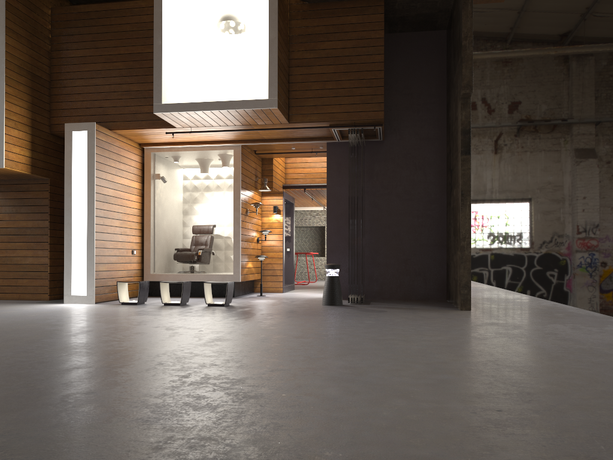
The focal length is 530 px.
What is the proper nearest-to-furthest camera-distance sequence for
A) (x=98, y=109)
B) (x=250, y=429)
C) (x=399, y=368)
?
(x=250, y=429) → (x=399, y=368) → (x=98, y=109)

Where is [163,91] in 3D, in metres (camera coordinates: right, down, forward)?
(-2.27, -2.61, 8.38)

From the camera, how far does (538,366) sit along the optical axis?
3758 millimetres

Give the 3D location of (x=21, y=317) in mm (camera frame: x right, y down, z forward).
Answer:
(-3680, 791, 6855)

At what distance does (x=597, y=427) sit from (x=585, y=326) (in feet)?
13.6

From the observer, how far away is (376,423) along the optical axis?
2.45 meters

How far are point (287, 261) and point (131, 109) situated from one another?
17.8ft

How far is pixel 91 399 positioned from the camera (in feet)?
9.36

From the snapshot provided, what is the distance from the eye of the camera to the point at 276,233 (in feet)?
39.5

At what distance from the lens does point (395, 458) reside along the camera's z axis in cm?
202

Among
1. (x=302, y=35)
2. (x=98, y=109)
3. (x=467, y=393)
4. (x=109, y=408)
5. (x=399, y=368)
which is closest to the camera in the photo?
(x=109, y=408)

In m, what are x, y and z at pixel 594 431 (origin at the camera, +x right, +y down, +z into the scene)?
(1.27, 0.77, 2.34)

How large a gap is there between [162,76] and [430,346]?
6184 millimetres

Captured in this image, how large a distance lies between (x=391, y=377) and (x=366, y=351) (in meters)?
0.98

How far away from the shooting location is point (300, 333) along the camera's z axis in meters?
5.45

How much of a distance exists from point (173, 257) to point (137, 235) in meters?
1.40

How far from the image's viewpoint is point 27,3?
29.7 ft

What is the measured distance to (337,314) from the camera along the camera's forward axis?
7.31 metres

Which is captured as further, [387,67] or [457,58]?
[387,67]

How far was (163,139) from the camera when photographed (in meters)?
10.2

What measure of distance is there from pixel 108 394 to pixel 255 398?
0.83 metres

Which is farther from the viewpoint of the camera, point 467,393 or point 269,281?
point 269,281

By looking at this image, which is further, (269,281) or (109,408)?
(269,281)
